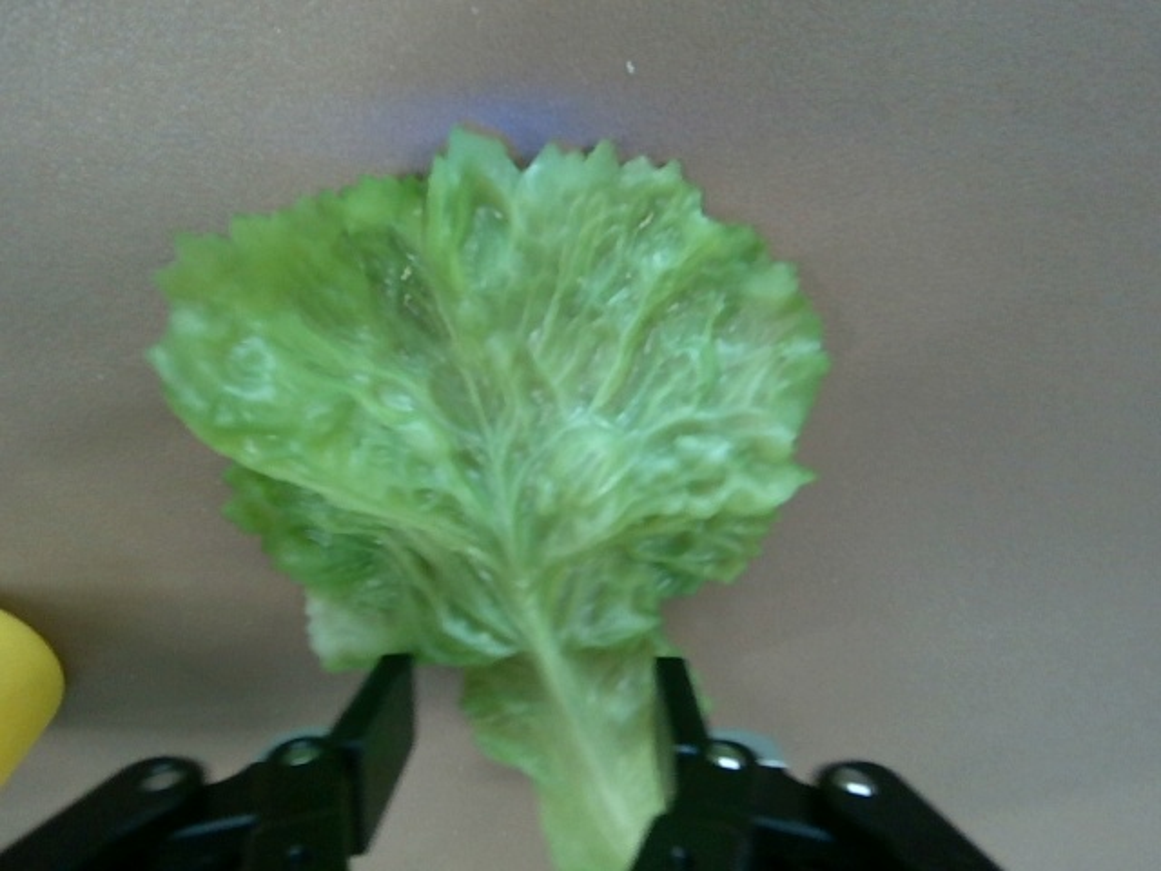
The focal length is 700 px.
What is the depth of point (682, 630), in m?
0.176
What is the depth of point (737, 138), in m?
0.121
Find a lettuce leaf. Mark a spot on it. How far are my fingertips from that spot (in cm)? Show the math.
Where the fingertips would meet: at (538, 693), depth ≈ 16.4 cm
Lettuce leaf: at (490, 436), depth ≈ 12.0 cm
Ahead = object depth − fingertip depth = 12.0 − 16.4 = -4.4 cm
Right of the fingertips ≈ -0.5 cm
Down from the fingertips ≈ -6.0 cm
Distance = √(ahead² + right² + down²) = √((-4.4)² + (-0.5)² + (-6.0)²) = 7.5 cm
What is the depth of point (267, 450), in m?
0.113
